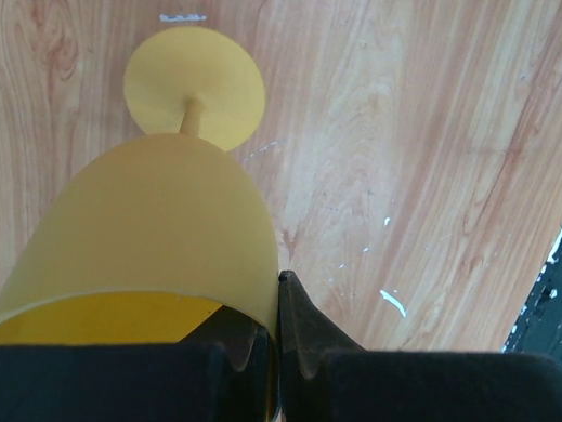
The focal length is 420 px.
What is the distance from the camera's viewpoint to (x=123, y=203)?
0.104 m

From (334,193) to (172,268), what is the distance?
210mm

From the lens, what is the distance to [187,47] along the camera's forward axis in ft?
0.672

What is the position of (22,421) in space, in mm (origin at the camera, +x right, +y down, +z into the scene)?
(-19, 15, 30)

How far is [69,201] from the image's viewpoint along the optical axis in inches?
4.37

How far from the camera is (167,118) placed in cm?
22.7

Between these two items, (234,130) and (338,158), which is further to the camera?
(338,158)

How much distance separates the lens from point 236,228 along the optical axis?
0.114 meters

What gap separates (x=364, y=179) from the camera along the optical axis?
29.0cm

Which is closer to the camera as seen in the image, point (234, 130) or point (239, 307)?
point (239, 307)

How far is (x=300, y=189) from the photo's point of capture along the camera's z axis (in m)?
0.288

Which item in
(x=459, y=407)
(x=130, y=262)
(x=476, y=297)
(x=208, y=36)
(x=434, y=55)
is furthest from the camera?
(x=476, y=297)

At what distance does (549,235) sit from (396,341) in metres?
0.143

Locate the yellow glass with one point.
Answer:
[141,228]

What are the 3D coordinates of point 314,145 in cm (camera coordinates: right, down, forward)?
(2.2, -4.3, 27.8)

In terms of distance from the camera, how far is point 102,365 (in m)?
0.033

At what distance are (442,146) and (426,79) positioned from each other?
47 millimetres

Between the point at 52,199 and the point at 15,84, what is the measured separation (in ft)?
0.239
